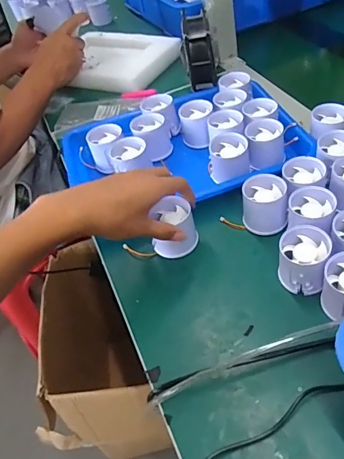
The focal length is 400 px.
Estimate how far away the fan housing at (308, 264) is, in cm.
41.7
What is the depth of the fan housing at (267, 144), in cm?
55.9
